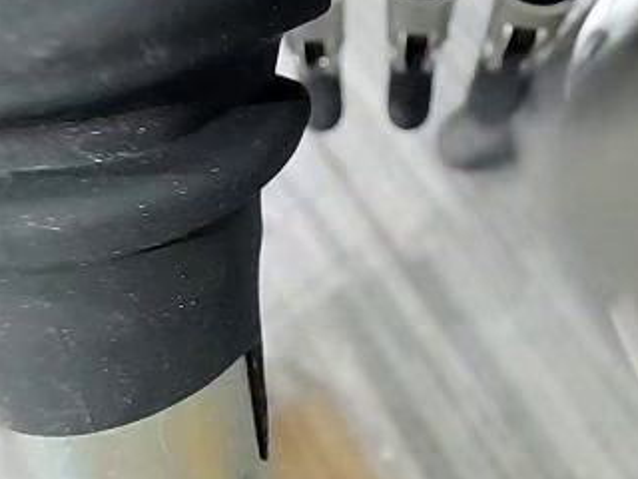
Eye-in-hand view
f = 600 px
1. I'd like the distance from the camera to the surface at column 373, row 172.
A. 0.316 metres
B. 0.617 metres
B
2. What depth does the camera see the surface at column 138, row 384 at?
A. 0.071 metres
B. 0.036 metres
A
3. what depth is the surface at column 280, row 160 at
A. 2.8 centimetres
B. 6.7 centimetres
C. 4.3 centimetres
B
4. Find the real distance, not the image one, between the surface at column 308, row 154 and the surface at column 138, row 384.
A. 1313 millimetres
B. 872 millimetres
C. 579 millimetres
C
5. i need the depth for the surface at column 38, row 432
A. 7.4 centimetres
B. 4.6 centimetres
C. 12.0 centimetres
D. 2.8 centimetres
A
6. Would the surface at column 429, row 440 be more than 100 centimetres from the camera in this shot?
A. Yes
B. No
B
